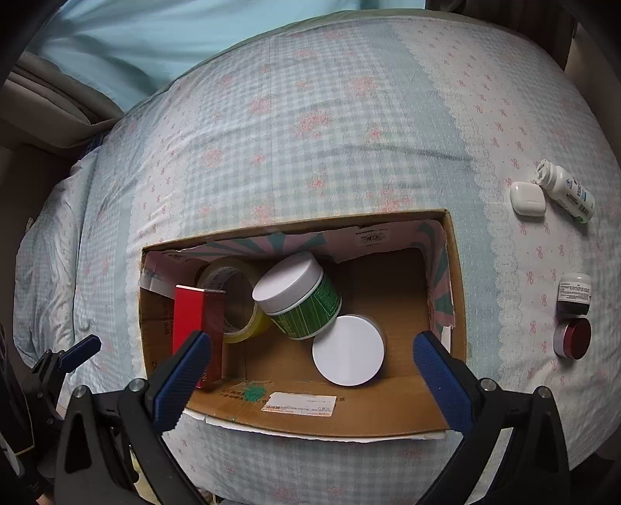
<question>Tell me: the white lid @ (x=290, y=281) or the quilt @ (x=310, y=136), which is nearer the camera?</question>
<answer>white lid</answer>
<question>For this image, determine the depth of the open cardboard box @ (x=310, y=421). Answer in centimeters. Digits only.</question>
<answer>17</answer>
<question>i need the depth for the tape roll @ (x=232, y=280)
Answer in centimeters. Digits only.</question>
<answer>29</answer>
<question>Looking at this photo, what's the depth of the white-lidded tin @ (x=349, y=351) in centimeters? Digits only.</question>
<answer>21</answer>
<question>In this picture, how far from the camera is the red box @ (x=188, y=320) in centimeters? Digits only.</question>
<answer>21</answer>
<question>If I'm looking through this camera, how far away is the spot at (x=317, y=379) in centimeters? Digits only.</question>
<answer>25</answer>
